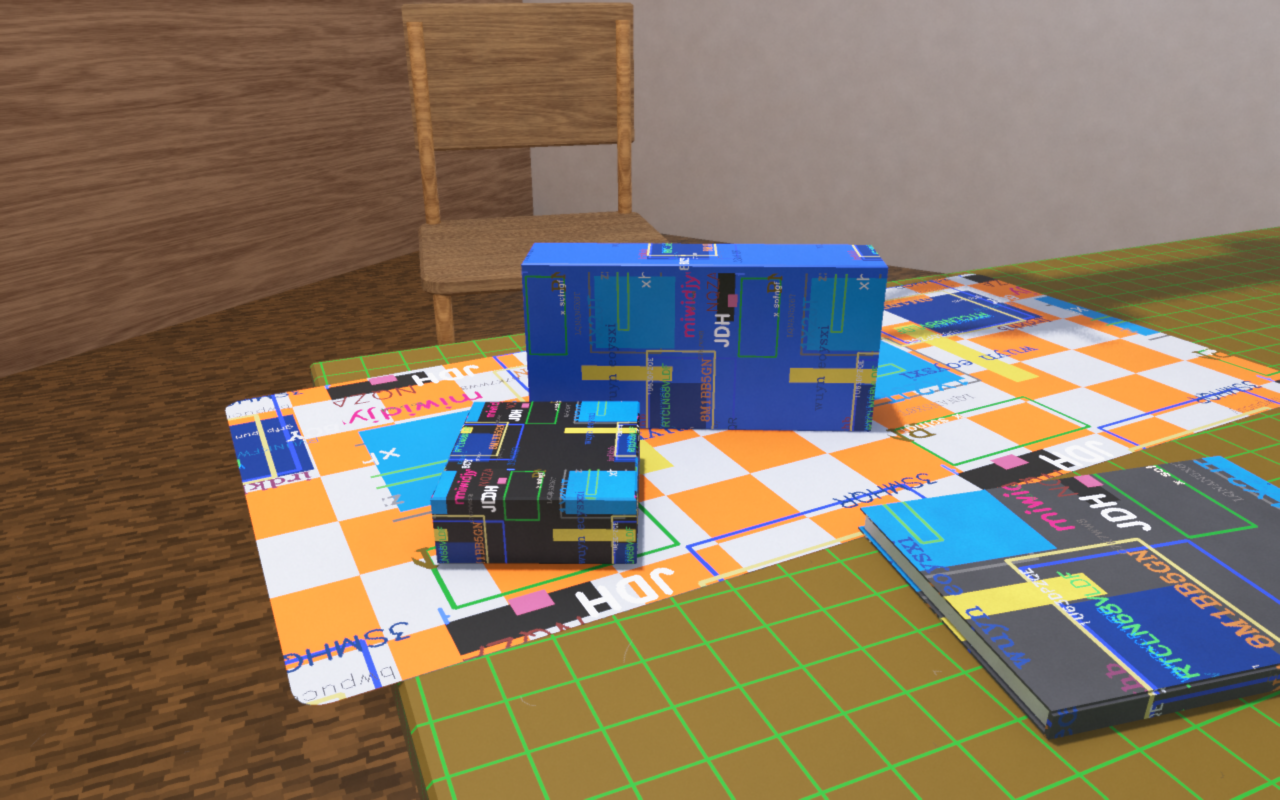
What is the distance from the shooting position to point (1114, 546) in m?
0.343

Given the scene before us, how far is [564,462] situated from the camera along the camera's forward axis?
1.200ft

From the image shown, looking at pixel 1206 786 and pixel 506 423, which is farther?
pixel 506 423

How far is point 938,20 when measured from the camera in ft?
9.344

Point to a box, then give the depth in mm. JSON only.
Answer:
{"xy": [708, 332], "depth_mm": 439}

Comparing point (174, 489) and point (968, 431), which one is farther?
point (174, 489)

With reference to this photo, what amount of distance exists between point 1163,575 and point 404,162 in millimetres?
3243

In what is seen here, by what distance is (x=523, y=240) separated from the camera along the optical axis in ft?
5.431

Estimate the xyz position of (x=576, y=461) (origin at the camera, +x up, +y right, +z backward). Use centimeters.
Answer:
(-2.4, -2.5, -36.6)

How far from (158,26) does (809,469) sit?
263.3 centimetres

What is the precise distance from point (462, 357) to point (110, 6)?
7.755 feet

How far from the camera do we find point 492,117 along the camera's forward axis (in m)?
1.737

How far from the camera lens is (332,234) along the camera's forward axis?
10.060 ft

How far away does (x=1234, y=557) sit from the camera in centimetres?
33.6

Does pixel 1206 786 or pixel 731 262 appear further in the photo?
pixel 731 262

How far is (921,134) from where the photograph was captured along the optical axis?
299.1 cm

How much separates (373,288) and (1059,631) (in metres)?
2.891

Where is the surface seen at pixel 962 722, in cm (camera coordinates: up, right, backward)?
(-9.6, 9.6, -27.5)
